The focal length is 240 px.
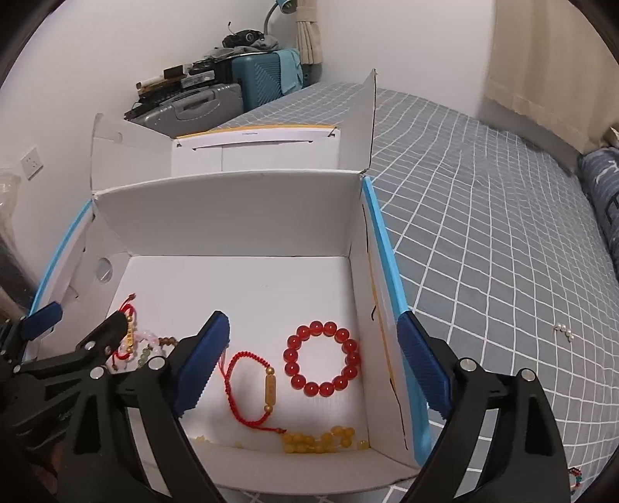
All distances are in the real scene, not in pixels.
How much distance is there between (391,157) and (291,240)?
0.411 meters

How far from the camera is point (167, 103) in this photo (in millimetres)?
596

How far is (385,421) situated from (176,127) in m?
0.900

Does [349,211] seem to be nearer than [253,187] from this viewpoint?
No

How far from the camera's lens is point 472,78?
0.667 m

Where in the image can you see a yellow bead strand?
(321,441)

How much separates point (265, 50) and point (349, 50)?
1.388ft

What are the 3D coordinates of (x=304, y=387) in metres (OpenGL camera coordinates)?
(-0.010, -0.123, -0.193)

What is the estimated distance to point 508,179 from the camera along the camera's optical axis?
0.531 meters

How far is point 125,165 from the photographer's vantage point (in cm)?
25.8

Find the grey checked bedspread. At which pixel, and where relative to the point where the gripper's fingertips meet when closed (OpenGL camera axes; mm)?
[484, 232], offset (306, 72, -226)

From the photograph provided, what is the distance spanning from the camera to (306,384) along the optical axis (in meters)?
0.194

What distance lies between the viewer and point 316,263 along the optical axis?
0.288m

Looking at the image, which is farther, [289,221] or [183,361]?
[289,221]

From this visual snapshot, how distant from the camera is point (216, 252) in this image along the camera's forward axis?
0.937 ft

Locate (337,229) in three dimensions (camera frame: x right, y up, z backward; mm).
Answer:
(23, 25, -260)

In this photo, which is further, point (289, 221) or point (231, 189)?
point (289, 221)

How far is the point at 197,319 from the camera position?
23.4 centimetres

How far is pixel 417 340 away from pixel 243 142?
44.1cm

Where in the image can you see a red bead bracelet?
(323, 358)
